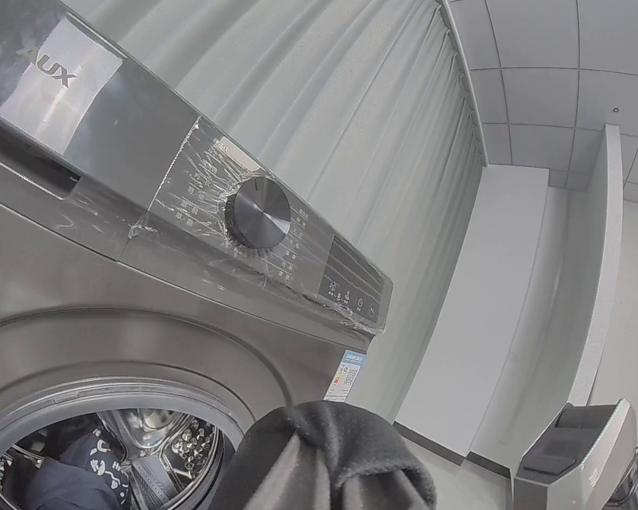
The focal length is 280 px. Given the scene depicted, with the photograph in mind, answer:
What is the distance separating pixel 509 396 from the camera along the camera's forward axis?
1919mm

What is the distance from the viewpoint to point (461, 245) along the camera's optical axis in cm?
250.1

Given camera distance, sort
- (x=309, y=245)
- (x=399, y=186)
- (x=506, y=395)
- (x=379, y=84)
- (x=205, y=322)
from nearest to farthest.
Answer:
(x=205, y=322) < (x=309, y=245) < (x=379, y=84) < (x=399, y=186) < (x=506, y=395)

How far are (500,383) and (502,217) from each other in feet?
5.11

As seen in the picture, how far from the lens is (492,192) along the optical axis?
2547 millimetres

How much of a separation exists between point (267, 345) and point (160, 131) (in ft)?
0.71

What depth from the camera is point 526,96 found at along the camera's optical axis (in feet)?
5.84

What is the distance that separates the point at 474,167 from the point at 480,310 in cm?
139.4

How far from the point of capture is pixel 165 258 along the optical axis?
0.19 m

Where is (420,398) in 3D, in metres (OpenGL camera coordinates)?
(0.881, -1.255, -2.175)

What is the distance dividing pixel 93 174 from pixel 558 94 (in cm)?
276.2

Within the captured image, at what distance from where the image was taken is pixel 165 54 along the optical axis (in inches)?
22.37

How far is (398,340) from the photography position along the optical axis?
6.125 feet

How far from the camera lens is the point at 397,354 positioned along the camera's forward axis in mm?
1906

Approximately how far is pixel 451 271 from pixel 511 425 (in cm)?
148.6

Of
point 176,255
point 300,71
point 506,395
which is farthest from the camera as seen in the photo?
point 506,395

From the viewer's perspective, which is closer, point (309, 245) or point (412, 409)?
point (309, 245)

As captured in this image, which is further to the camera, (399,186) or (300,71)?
(399,186)

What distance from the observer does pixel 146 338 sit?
0.20 metres

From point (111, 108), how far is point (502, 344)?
265.9 cm

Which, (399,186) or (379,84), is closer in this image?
(379,84)

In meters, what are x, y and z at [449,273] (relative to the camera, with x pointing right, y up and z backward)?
(1.191, -0.168, -2.394)

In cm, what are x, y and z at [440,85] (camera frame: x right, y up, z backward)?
(82.4, 117.6, -165.9)
